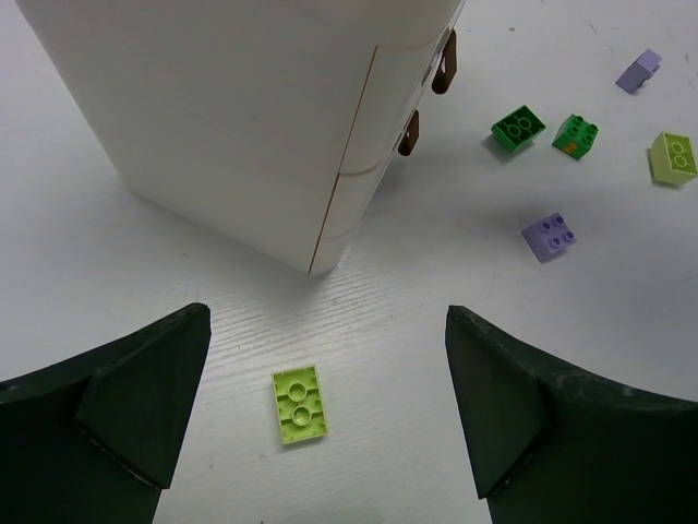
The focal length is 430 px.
If you extend the line from the dark green lego at [575, 137] through the green brick at [297, 386] beyond the green brick at [297, 386], does it keep heading right or left horizontally?
Answer: Left
If I'm facing the camera, should I look to my left or right of the pale purple brick at [549, 235] to find the green brick at [297, 386]?
Answer: Right
Which side of the gripper, from the camera's view, would an incorrect description put the dark green lego at [575, 137] on, right or left?
Answer: Left
